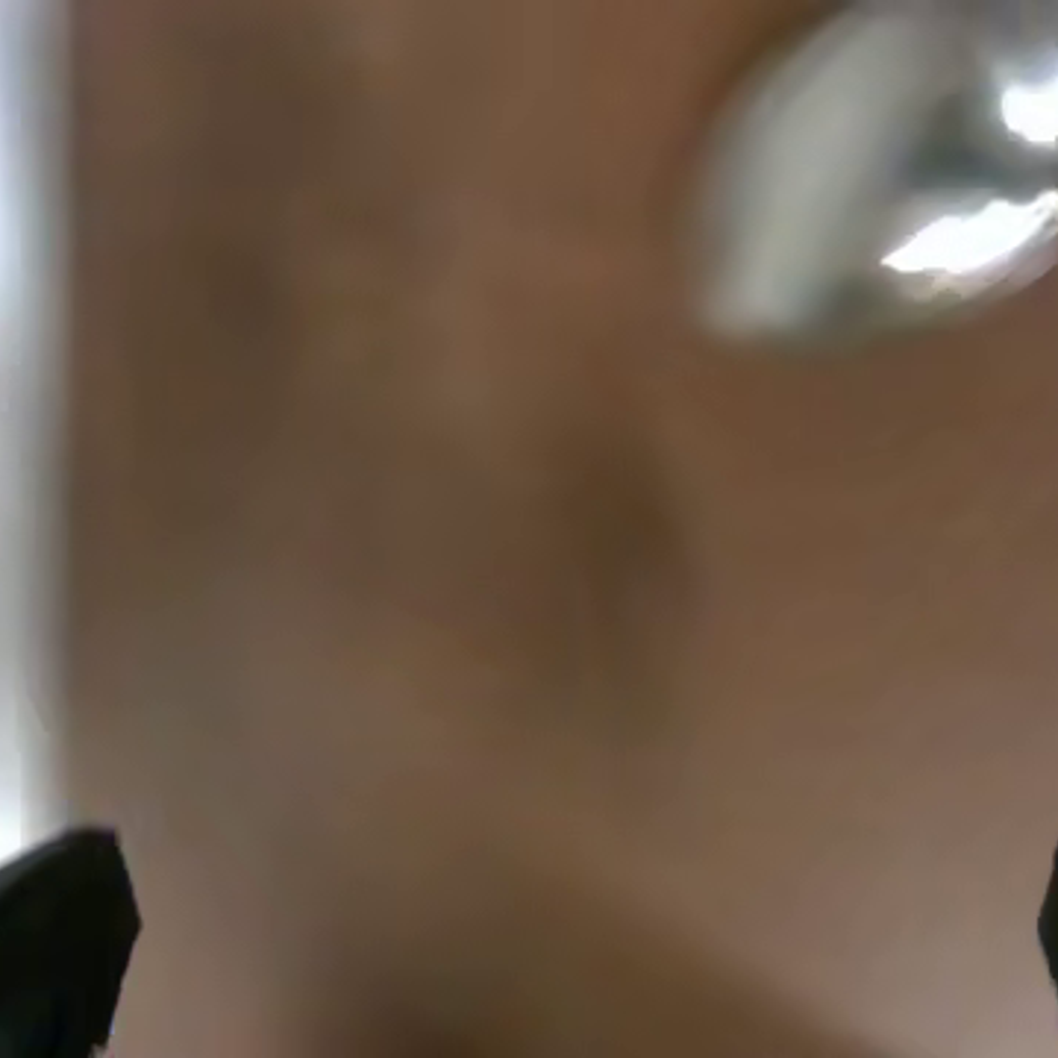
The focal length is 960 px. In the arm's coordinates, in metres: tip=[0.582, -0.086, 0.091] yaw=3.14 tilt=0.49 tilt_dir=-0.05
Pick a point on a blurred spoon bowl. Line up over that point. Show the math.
Blurred spoon bowl: at (938, 163)
Where the gripper would land: (821, 543)
Error right in the image ≈ 0.012 m
Error up in the image ≈ 0.064 m
Image right, in the arm's axes = (cos(yaw), sin(yaw)) = (cos(3.14), sin(3.14)) = (-1.000, 0.002)
Image up, in the arm's axes = (-sin(yaw), cos(yaw)) = (-0.002, -1.000)
Move = error right × image right + error up × image up = 0.012 × (-1.000, 0.002) + 0.064 × (-0.002, -1.000) = (-0.012, -0.064) m
Target = tip + move = (0.582, -0.086) + (-0.012, -0.064) = (0.570, -0.150) m
Distance to move = √((-0.012)² + (-0.064)²) = 0.065 m
Lined up before the move (within 0.02 m)? 0.065 ≥ 0.02, so no
